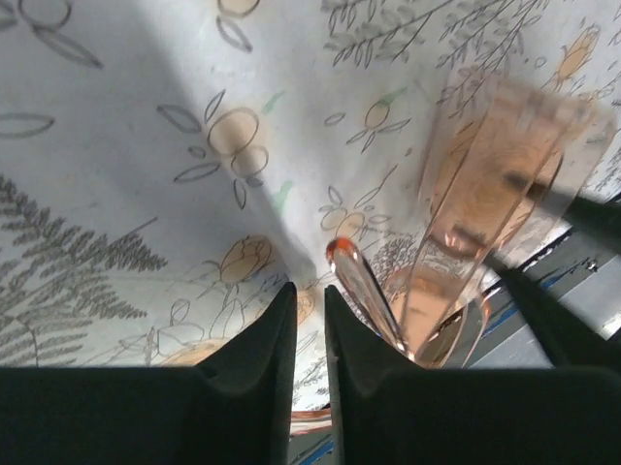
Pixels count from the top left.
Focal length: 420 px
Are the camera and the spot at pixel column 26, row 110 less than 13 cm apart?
yep

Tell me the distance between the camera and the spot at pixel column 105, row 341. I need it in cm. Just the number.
11.9

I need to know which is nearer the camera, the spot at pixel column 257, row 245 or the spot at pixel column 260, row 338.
spot at pixel column 260, row 338

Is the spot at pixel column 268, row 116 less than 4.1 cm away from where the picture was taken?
nope

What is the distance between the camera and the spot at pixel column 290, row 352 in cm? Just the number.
10.9

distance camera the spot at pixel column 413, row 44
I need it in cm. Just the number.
10.8

